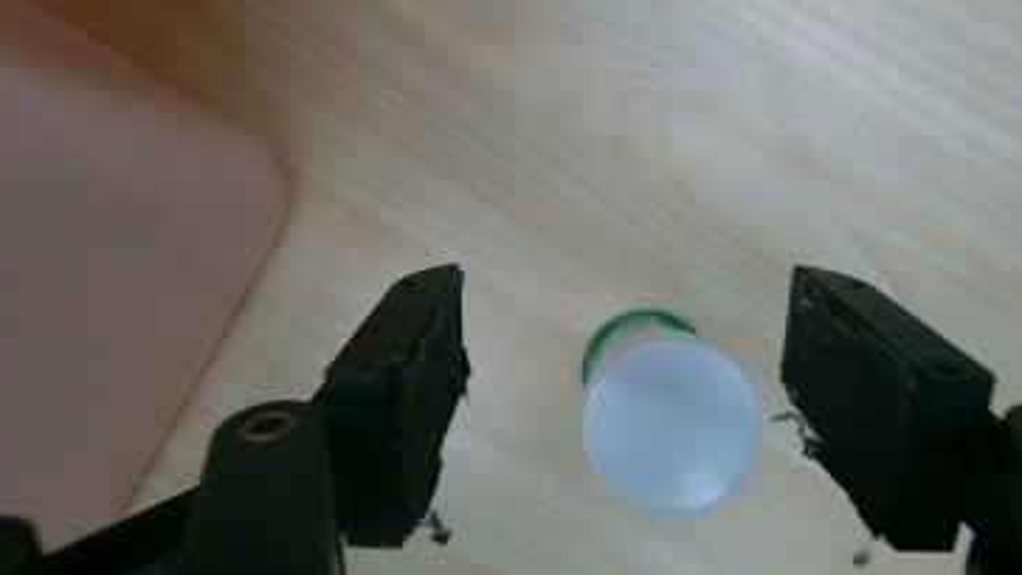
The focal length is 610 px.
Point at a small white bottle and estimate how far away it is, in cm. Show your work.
Location: (668, 427)
Opposite edges: (584, 412), (761, 412)
Size in the image = 761 - 584 = 177 px
True size ~ 4.0 cm
Distance from the camera = focal length * true size / size in the image = 610 * 4.0 / 177 = 13.8 cm
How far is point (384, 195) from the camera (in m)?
0.188
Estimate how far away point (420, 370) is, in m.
0.077
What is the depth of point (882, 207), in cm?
18.7
